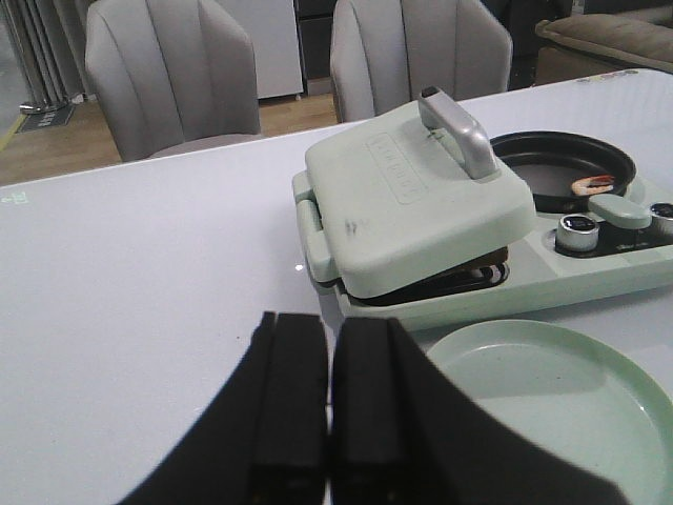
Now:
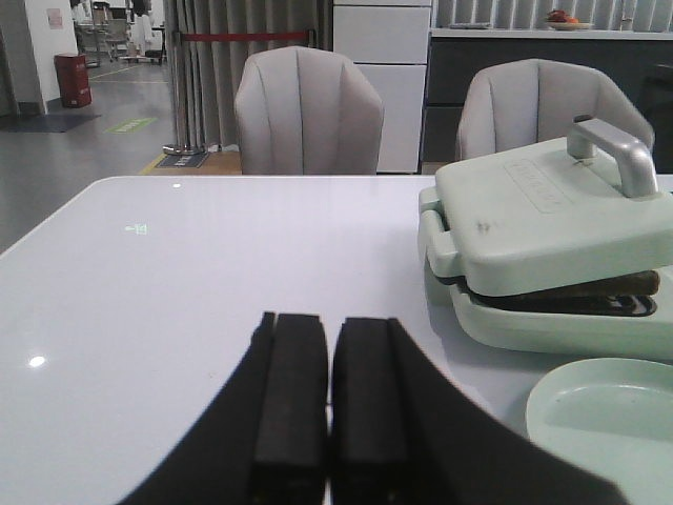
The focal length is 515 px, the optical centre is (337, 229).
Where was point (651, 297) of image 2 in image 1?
[504, 263]
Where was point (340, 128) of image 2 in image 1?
[210, 72]
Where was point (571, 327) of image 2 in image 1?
[440, 308]
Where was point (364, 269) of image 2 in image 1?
[253, 263]
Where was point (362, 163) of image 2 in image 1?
[241, 105]
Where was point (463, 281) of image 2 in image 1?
[341, 282]
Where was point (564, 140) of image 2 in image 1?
[417, 105]
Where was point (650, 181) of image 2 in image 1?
[489, 161]
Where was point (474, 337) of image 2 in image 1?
hidden
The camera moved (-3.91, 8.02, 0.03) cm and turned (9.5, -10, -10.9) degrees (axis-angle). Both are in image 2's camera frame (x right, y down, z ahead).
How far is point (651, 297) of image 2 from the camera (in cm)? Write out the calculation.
Match in image 1: (504, 263)
Lens distortion: small
With the camera's turn undone = (504, 263) rotated by (-9.5, 10, 10.9) degrees = (598, 400)
Parallax in y = 400 - 297 = 103 px
Pixels from centre = 400 - 229 = 171 px
Depth = (focal length * move down - pixels from centre * move ahead) / parallax = (515 * 8.02 - 171 * 0.03) / 103 = (4130.3 - 5.13) / 103 = 4125.17 / 103 = 40.1 cm
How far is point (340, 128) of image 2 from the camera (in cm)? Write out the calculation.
Match in image 1: (210, 72)
Lens distortion: small
With the camera's turn undone = (210, 72) rotated by (-9.5, 10, 10.9) degrees = (327, 152)
Parallax in y = 152 - 128 = 24 px
Pixels from centre = 152 - 229 = -77 px
Depth = (focal length * move down - pixels from centre * move ahead) / parallax = (515 * 8.02 - (-77) * 0.03) / 24 = (4130.3 - (-2.31)) / 24 = 4132.61 / 24 = 172.2 cm
